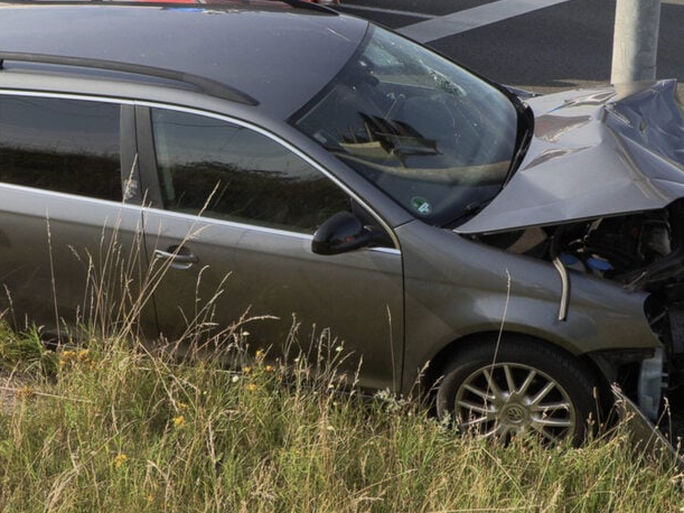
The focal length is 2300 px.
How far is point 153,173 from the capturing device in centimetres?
874

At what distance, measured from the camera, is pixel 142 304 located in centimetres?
881

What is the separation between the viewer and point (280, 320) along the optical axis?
8.51 meters

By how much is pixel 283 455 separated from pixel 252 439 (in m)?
0.28

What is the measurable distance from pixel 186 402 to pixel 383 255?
0.95 meters

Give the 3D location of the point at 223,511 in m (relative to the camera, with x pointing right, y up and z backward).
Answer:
(-0.38, -0.81, -7.33)

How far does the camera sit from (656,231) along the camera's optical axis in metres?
8.77

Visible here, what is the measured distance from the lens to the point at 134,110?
28.9 ft

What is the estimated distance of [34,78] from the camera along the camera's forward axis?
9183mm

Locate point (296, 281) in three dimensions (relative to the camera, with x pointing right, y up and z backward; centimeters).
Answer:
(-17, -9, -836)

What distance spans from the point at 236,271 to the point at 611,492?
6.19 ft

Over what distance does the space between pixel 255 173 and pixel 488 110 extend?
5.45 feet

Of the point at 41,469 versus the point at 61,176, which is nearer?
the point at 41,469

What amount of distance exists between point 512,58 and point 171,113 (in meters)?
10.9

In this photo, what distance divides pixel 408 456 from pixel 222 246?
1.28m

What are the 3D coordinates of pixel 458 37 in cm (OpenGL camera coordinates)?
(105, 198, -2080)

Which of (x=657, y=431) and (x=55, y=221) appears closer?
(x=657, y=431)

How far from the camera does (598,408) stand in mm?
7837

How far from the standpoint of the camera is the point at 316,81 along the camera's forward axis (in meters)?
8.98

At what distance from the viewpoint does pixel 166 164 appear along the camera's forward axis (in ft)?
28.6
